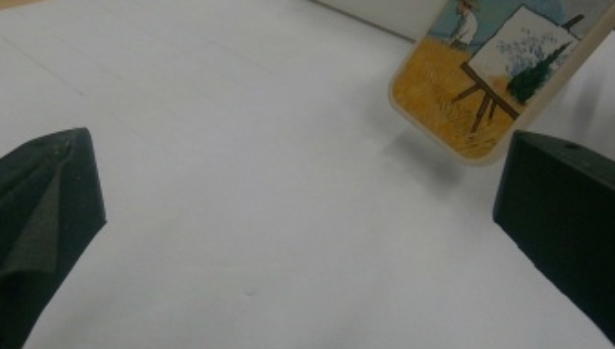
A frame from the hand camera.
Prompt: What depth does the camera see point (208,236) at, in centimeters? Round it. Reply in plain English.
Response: From the lens, point (208,236) is about 19 cm away.

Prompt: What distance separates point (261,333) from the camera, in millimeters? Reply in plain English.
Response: Point (261,333) appears at a camera distance of 159 mm.

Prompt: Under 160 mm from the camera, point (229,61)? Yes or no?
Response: no

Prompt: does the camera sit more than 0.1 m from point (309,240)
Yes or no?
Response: yes

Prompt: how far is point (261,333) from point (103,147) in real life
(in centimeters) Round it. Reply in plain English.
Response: A string stretched from point (103,147) to point (261,333) would measure 14 cm.

